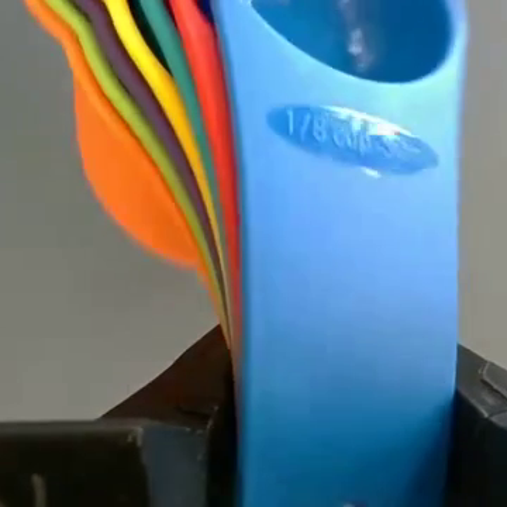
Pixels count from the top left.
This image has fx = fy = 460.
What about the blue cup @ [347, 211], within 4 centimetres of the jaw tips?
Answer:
No
